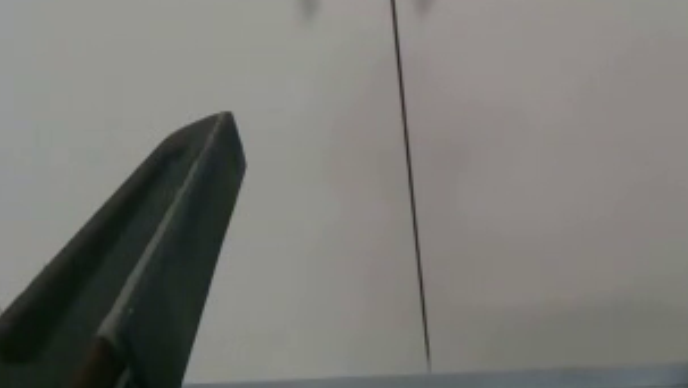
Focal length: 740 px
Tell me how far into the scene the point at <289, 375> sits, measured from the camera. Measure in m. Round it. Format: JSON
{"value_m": 0.77}
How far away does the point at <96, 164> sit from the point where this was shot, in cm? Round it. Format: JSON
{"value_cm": 62}
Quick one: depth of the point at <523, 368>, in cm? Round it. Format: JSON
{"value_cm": 75}
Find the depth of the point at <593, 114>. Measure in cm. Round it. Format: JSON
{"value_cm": 56}
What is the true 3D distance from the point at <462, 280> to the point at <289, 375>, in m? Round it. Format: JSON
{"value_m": 0.21}
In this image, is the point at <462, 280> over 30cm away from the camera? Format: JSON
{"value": true}
